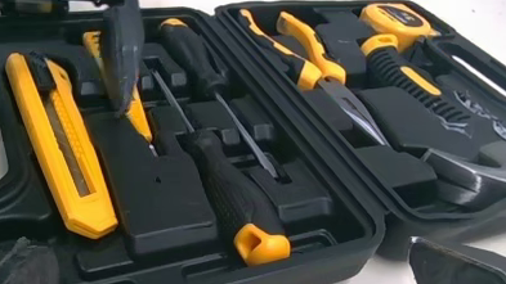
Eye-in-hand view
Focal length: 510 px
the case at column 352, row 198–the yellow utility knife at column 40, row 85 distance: 0.16 meters
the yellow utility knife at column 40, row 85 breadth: 0.03 meters
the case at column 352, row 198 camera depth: 0.23 meters
